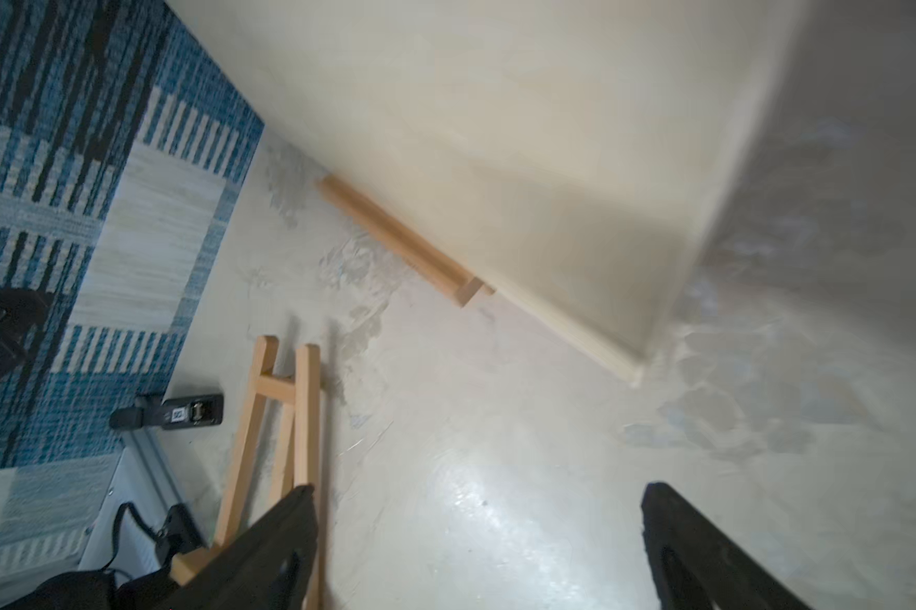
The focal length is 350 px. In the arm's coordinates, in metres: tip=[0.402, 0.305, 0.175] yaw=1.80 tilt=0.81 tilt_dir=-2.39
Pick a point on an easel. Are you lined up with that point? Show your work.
Easel: at (299, 427)
Where the gripper would land if lowered vertically: (592, 442)
Offset right in the image ≈ -0.257 m
Offset up in the image ≈ -0.002 m
Image right, in the arm's axes = (cos(yaw), sin(yaw)) = (cos(1.80), sin(1.80)) = (-0.227, 0.974)
Image up, in the arm's axes = (-sin(yaw), cos(yaw)) = (-0.974, -0.227)
Move = offset right × image right + offset up × image up = -0.257 × (-0.227, 0.974) + (-0.002) × (-0.974, -0.227) = (0.060, -0.250) m
New position = tip + move = (0.402, 0.305) + (0.060, -0.250) = (0.462, 0.055) m
Distance to move = √(0.060² + (-0.250)²) = 0.257 m
Lined up (within 0.02 m)? 0.257 ≥ 0.02, so no
